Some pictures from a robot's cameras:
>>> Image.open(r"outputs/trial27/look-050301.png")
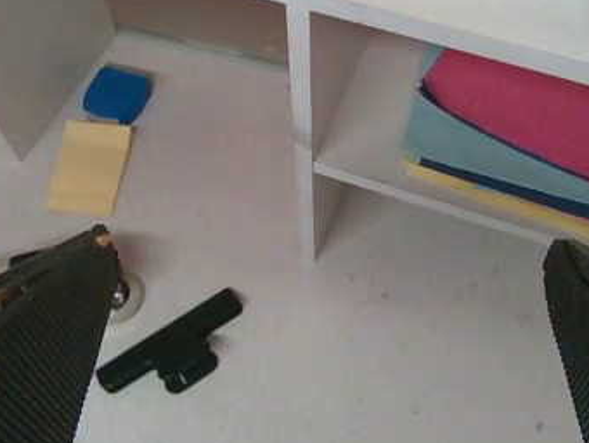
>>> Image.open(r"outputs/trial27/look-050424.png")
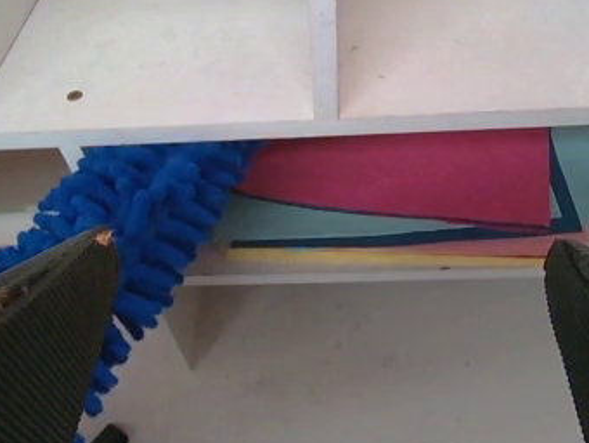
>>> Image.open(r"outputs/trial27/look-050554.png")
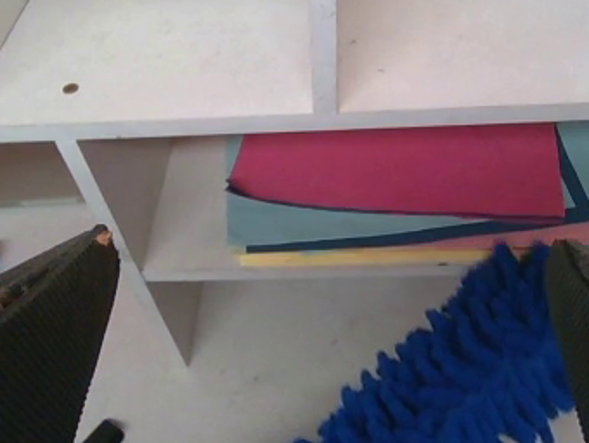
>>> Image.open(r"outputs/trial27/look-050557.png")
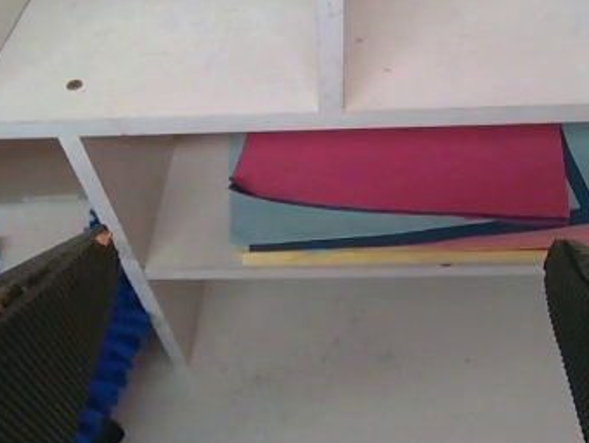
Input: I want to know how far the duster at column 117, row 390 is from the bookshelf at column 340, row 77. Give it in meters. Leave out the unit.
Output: 0.285
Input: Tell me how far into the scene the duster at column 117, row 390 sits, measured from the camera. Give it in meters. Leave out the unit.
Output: 0.474
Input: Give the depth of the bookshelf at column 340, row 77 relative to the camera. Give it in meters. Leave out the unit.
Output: 0.294
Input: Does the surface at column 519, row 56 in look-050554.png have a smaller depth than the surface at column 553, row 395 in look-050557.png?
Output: yes
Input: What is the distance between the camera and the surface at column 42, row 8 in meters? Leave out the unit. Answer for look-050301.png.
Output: 0.505
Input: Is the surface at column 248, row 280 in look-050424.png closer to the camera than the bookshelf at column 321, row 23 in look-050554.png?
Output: no
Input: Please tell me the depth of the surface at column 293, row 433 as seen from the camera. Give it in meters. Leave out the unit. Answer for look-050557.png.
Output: 0.478
